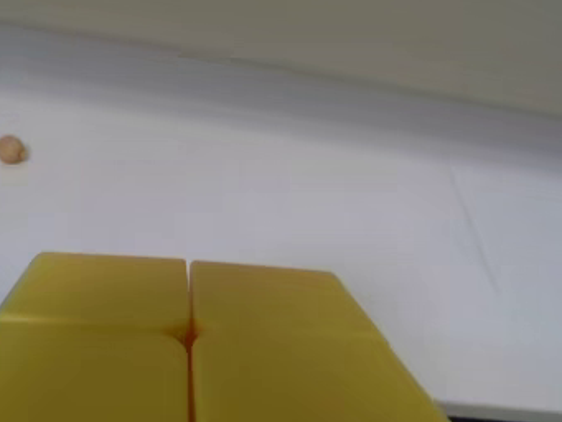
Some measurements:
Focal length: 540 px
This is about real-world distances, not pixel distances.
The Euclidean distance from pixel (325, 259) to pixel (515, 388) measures 9.2 cm.
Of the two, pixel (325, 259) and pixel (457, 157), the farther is pixel (457, 157).
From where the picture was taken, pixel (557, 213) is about 33.8 cm away.
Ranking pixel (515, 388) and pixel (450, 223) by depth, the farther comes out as pixel (450, 223).
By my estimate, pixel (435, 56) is 35.9 cm from the camera.
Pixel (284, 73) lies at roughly 34.7 cm from the camera.
